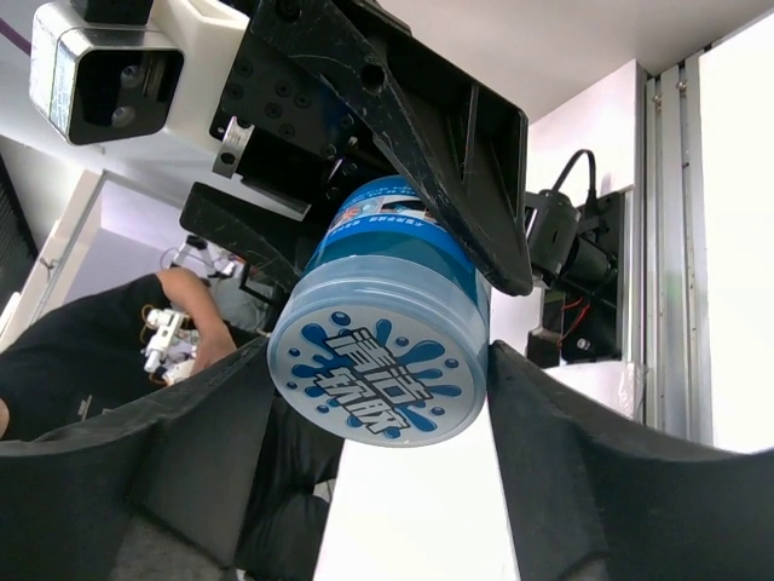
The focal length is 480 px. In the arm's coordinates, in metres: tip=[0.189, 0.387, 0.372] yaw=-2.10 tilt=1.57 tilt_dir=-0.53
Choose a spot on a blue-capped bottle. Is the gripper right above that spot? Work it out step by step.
Blue-capped bottle: at (380, 341)
Where the gripper would land: (379, 348)
Gap right in the picture ~ 0.019 m
Gap up in the picture ~ -0.012 m
Picture right, in the arm's axes = (cos(yaw), sin(yaw)) = (cos(-2.10), sin(-2.10)) = (-0.505, -0.863)
Picture up, in the arm's axes = (-sin(yaw), cos(yaw)) = (0.863, -0.505)
Move = gap right * picture right + gap up * picture up = 0.019 * (-0.505, -0.863) + (-0.012) * (0.863, -0.505) = (-0.020, -0.010) m
New position = tip + move = (0.189, 0.387) + (-0.020, -0.010) = (0.169, 0.377) m
Length of the move = sqrt((-0.020)**2 + (-0.010)**2) = 0.022 m
Lined up (within 0.02 m)? 0.022 >= 0.02, so no
